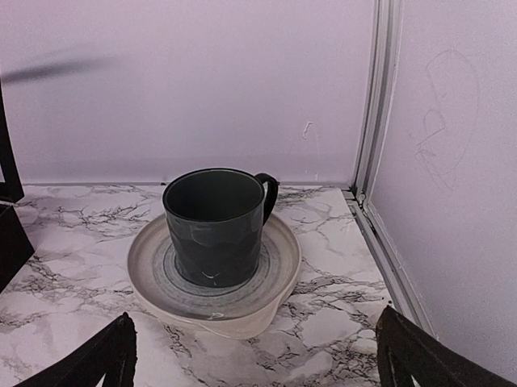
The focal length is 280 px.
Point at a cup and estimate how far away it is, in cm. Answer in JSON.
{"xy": [218, 207], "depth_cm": 29.1}
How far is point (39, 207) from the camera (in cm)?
38.7
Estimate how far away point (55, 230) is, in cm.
33.9
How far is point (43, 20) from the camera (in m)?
0.33
